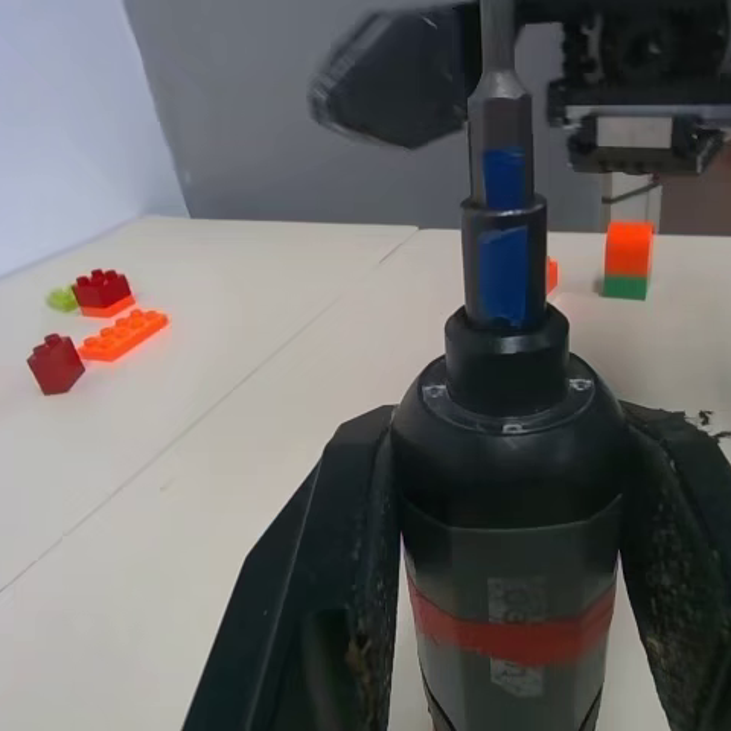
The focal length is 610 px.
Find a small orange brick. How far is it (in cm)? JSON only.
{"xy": [119, 338], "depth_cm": 45.8}
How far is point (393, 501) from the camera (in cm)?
8.1
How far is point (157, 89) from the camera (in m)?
0.835
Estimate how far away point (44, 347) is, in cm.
41.1
